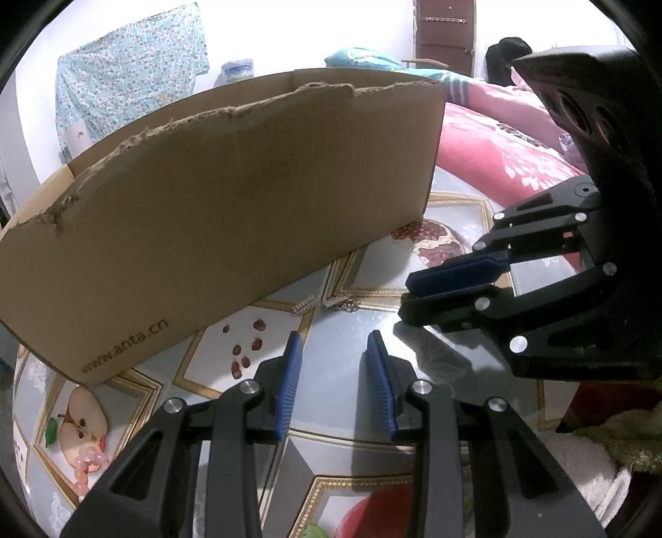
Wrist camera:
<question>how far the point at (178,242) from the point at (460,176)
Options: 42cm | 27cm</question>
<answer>27cm</answer>
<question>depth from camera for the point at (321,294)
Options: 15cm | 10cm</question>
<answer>15cm</answer>
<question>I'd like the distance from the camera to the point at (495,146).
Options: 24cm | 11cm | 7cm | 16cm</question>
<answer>24cm</answer>
